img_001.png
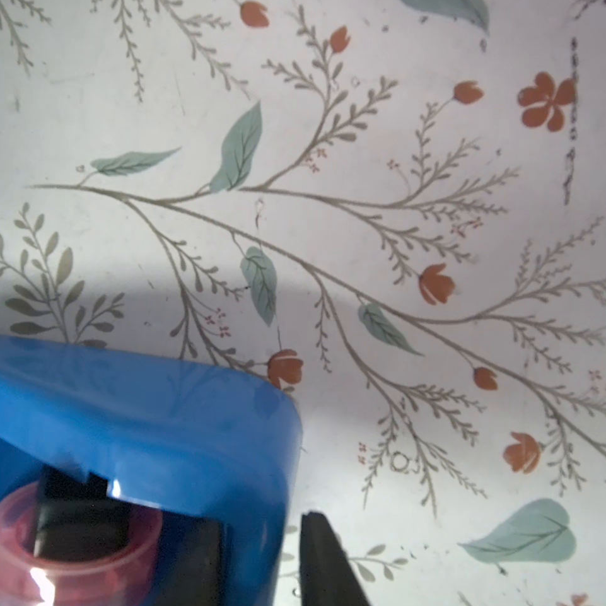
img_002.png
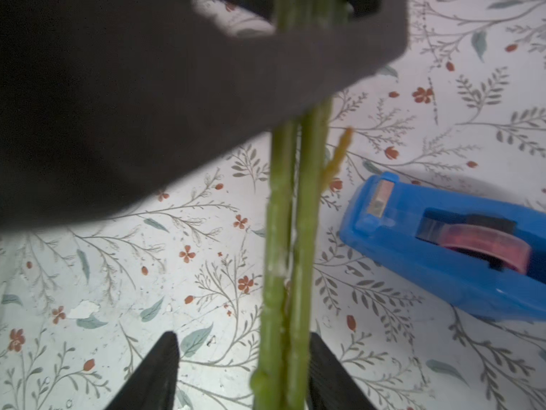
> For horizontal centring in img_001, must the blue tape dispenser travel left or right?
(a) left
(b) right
b
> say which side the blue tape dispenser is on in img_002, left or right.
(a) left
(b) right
b
